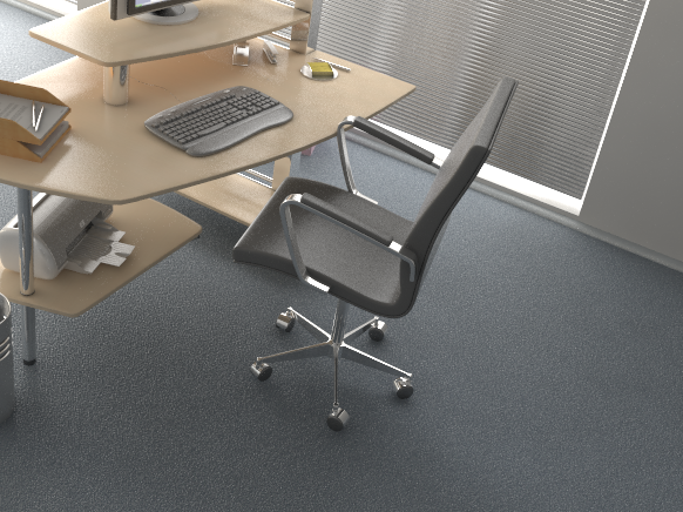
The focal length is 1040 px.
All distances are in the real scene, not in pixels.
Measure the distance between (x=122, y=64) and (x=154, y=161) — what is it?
0.38 m

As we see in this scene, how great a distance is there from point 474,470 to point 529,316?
88cm

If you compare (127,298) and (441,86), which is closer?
(127,298)

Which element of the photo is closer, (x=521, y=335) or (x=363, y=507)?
(x=363, y=507)

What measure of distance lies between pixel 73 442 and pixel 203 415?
16.1 inches

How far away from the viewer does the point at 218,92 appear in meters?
3.37

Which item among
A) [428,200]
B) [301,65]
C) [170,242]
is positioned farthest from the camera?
[301,65]

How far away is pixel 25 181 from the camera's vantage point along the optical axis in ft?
9.16

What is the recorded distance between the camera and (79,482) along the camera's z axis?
290cm

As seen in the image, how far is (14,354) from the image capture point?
3292 millimetres

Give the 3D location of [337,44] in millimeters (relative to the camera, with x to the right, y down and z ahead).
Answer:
(-21, -969, 4782)

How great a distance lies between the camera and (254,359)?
136 inches

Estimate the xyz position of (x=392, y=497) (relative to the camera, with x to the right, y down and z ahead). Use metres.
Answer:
(0.15, 0.70, 3.04)

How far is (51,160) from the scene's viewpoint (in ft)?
9.52

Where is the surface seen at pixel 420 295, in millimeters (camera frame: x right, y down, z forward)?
(292, 146, 3904)

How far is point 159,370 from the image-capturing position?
3.34 meters

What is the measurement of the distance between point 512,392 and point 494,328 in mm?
347

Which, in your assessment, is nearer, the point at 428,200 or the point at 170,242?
the point at 428,200

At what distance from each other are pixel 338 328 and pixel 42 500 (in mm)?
1067

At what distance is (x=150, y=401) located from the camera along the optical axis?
10.5 ft

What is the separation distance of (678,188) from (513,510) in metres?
1.71

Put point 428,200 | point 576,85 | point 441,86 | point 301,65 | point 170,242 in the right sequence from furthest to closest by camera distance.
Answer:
1. point 441,86
2. point 576,85
3. point 301,65
4. point 170,242
5. point 428,200

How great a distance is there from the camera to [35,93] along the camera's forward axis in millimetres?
3018
